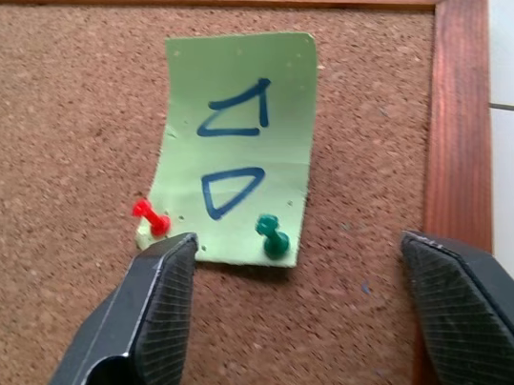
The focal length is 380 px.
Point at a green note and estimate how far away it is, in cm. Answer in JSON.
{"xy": [240, 147], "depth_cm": 12.4}
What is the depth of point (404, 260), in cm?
10.1
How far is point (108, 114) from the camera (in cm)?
14.1
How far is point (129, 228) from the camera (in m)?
0.118
